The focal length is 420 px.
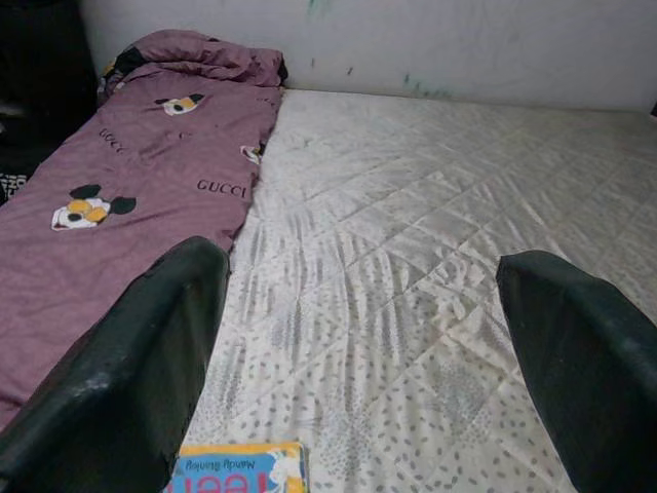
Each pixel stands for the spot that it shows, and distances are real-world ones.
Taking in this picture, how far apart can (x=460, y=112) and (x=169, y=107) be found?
33.07 inches

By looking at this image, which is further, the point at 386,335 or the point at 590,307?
the point at 386,335

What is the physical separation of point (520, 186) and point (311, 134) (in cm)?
51.3

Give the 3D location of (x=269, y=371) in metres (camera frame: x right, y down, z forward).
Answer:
(-0.073, 0.157, 0.509)

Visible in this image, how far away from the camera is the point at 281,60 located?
3.959 ft

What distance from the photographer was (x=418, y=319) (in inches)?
23.45

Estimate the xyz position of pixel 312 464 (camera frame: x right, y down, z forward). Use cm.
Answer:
(-1.8, 22.9, 43.0)

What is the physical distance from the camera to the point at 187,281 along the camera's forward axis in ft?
0.24

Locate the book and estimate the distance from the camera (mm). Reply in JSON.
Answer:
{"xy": [237, 468], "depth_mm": 412}

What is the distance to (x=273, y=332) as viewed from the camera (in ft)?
1.83

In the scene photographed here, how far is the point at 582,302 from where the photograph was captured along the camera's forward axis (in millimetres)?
72

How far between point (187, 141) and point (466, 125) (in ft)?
2.52

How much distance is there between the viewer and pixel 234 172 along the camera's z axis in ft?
2.72

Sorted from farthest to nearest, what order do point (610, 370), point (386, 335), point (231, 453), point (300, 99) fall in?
point (300, 99) > point (386, 335) > point (231, 453) > point (610, 370)

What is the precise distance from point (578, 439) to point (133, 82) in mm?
1313

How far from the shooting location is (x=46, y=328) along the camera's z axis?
51.4 centimetres

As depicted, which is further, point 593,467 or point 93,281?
point 93,281

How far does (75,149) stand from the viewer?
0.86 metres
